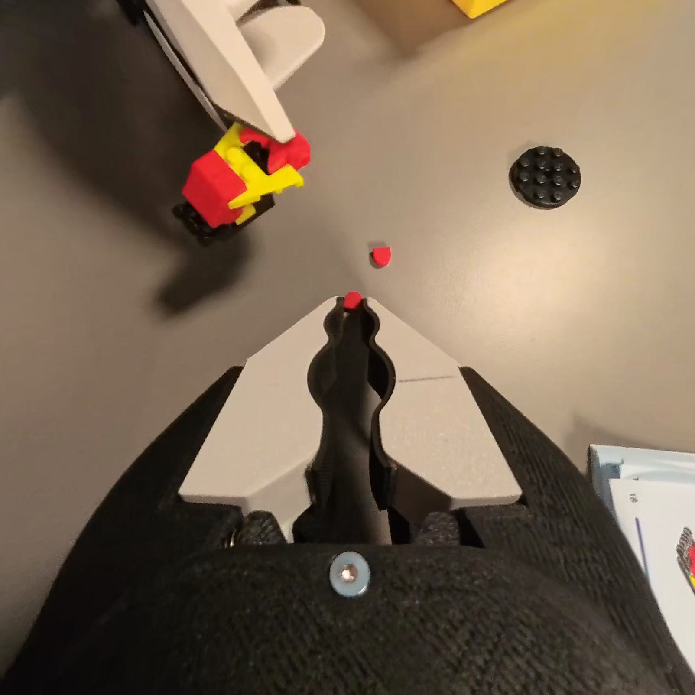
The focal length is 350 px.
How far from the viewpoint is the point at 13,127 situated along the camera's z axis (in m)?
0.17

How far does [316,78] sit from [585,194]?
0.491 feet

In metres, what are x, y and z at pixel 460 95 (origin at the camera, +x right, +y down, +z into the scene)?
(0.059, -0.133, 0.176)

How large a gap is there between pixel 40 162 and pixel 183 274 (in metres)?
0.10

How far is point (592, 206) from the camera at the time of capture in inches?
6.44

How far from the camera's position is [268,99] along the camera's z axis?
0.10 metres

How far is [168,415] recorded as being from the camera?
14.7 cm

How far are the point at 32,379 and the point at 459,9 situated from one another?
0.28m

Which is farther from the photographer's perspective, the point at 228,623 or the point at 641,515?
the point at 641,515

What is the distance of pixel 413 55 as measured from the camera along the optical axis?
181 millimetres

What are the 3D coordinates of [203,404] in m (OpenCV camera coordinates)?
(-0.035, 0.013, 0.086)

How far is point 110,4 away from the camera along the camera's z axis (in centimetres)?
18.8

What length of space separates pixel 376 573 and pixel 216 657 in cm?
2.2

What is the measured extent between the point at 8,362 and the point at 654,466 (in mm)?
266

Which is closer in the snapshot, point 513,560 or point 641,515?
point 513,560

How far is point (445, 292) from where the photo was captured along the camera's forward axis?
0.16 m

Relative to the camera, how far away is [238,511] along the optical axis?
2.54 inches

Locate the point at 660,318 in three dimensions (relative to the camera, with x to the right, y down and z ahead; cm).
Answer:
(14.0, -1.4, 15.3)

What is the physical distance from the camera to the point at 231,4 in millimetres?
101

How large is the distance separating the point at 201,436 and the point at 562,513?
0.237 feet

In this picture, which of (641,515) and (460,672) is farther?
(641,515)
